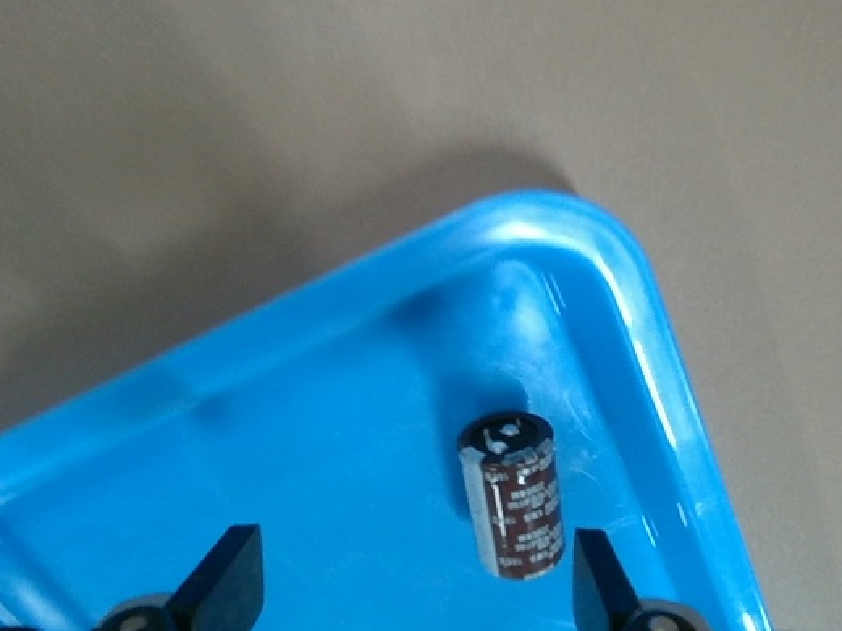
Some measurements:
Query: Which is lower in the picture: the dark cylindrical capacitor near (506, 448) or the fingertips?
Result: the fingertips
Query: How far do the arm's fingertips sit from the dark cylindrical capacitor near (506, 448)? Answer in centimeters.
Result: 4.7 cm
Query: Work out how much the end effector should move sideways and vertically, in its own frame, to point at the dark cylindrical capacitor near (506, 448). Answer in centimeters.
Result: right 2.6 cm and up 2.4 cm
